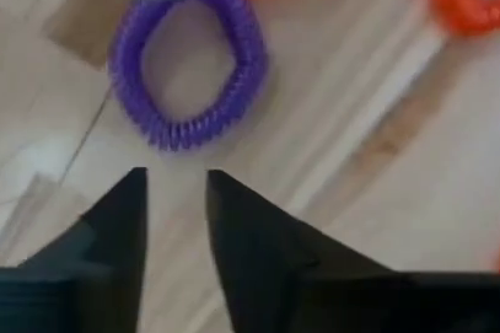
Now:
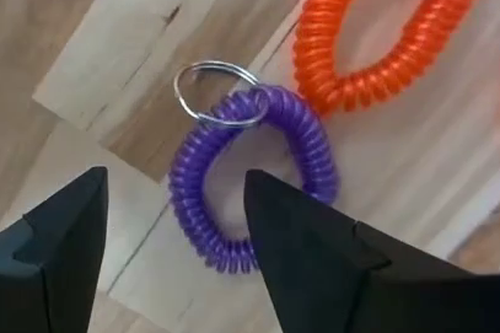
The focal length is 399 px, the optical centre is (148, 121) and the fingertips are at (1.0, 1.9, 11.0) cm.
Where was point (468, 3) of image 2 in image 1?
out of view
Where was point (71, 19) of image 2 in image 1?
out of view
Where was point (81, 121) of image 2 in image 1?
[19, 9]
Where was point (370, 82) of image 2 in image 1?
out of view
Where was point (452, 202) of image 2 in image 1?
[375, 76]
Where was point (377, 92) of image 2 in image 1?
out of view
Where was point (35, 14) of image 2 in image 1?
out of view
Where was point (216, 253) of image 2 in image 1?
[157, 132]
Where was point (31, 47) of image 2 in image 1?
out of view
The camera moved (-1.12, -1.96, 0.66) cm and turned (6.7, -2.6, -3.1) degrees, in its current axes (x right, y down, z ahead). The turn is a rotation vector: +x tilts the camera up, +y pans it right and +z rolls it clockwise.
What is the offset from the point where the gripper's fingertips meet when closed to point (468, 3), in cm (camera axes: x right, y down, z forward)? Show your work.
Match in image 1: out of view, so can't triangulate
Depth ≈ 9.6 cm
Right of the camera ≈ 7.8 cm
Down from the camera ≈ -2.9 cm
From the fingertips = (right, down, depth) - fingertips = (7.8, -2.9, 9.6) - (1.0, 1.9, 11.0) = (6.8, -4.8, -1.4) cm
Is that point where the fingertips would close? no
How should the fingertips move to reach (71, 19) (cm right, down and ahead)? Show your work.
Match in image 1: out of view, so can't triangulate
Depth ≈ 10.2 cm
Right of the camera = (x - centre x) * depth / focal length = (71 - 148) * 10.2 / 399 = -2.0 cm
Down from the camera = (y - centre y) * depth / focal length = (19 - 121) * 10.2 / 399 = -2.6 cm
From the fingertips = (right, down, depth) - fingertips = (-2.0, -2.6, 10.2) - (1.0, 1.9, 11.0) = (-3.0, -4.5, -0.8) cm
Is that point where the fingertips would close? no
